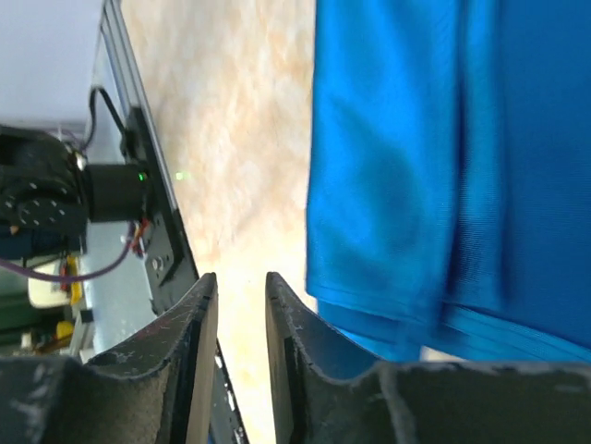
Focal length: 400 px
How far left or right of the fingertips is the cloth seen at (476,208)? No need to be exact.
Right by 8 cm
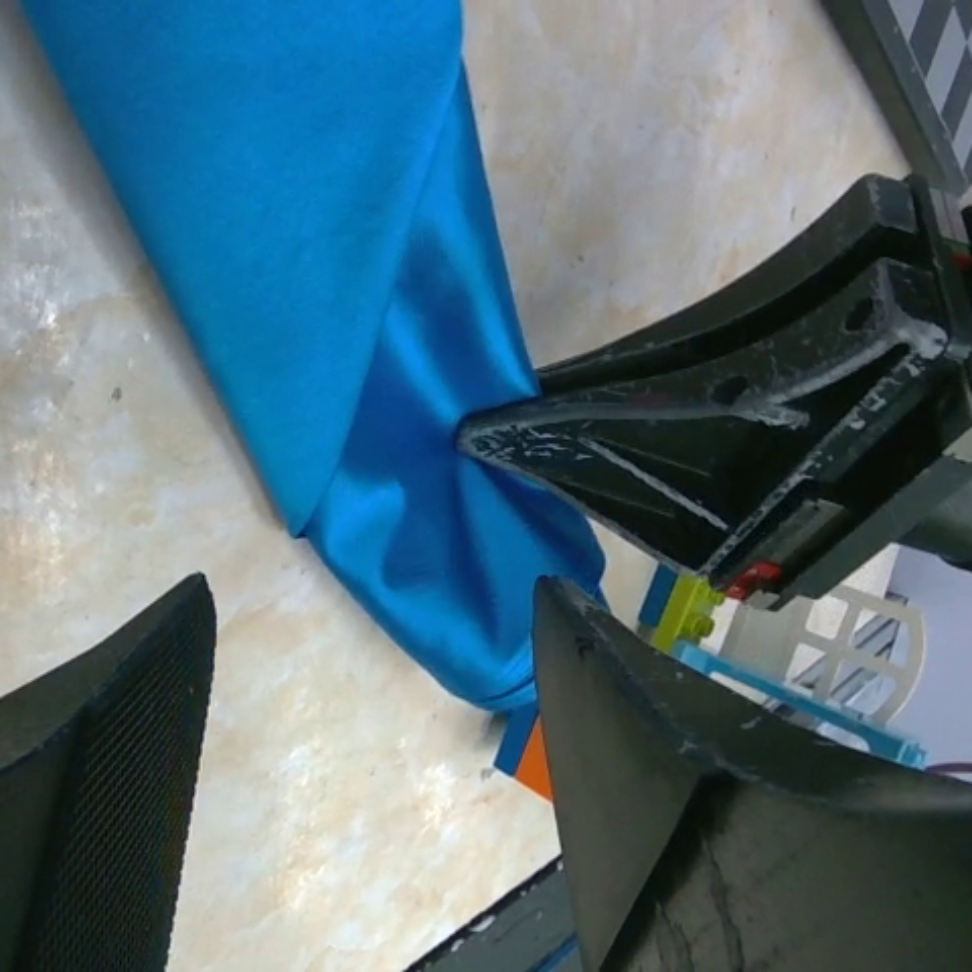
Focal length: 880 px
How far left or right of the fingertips is the bright blue napkin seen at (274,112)? No need to be exact.
Left by 2 cm
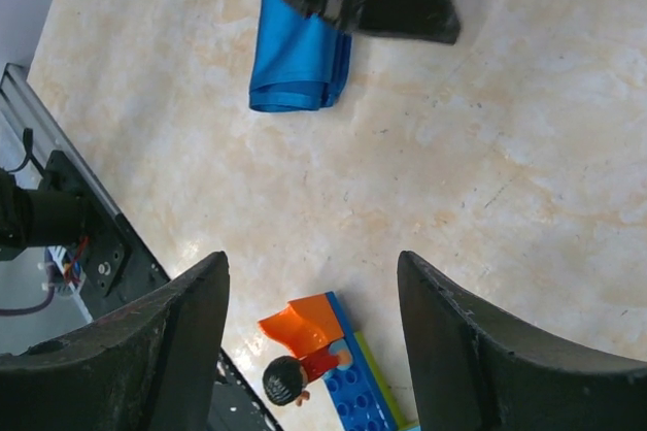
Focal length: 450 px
How far left or right of the fingertips is the bright blue napkin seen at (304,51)? No need to be exact.
Left by 1 cm
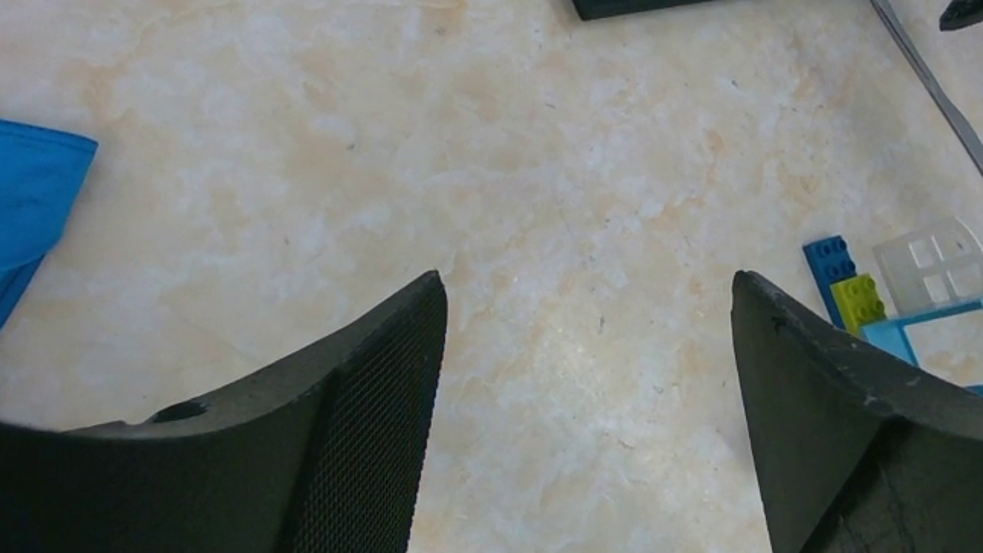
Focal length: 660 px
How far left or right of the fingertips is the bright blue napkin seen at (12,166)? No need to be exact.
Left by 25 cm
